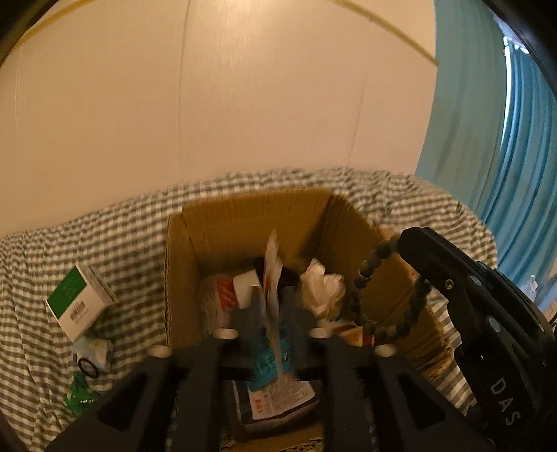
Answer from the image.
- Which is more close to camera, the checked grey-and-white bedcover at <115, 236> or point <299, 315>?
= point <299, 315>
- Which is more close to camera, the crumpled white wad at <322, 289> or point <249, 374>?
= point <249, 374>
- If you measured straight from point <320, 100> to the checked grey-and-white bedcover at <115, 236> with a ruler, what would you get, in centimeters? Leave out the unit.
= 40.5
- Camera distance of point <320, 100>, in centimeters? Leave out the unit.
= 32.0
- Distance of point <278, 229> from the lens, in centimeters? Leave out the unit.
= 25.9
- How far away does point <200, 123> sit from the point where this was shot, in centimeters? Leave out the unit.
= 28.7
